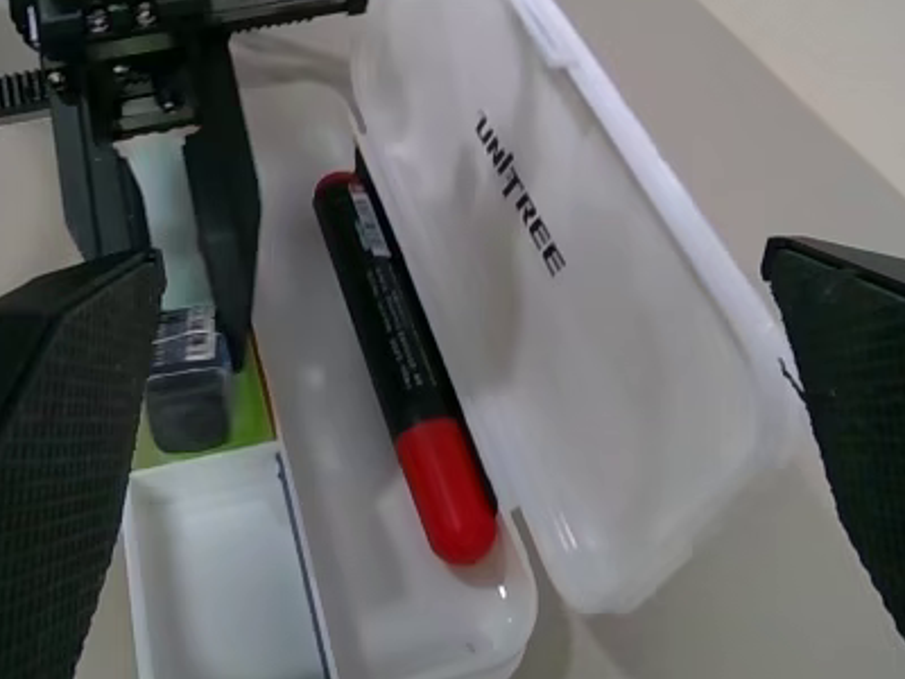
> If the camera wanted to lean toward the open white plastic pencil case seen at column 630, row 329, which way would it lean, right or left?
A. left
B. right
B
> Because of the open white plastic pencil case seen at column 630, row 329, which side of the frame is the safe lane, left or right?
A. left
B. right
A
